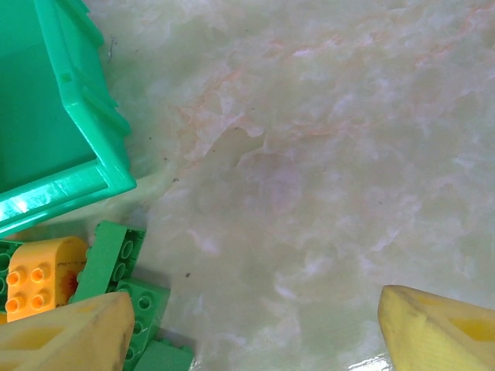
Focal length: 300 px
- which is farther from the gripper fingertips, the green bin @ column 64, row 160 or the green lego @ column 114, row 251?
- The green bin.
- The gripper won't move. Which way, right or left in this image, does the orange brick @ column 43, row 267 have to travel to get in line with it?
- Right.
- To place the orange brick @ column 43, row 267 at the green bin @ column 64, row 160, would a person move it down or up in the picture?
- Up.
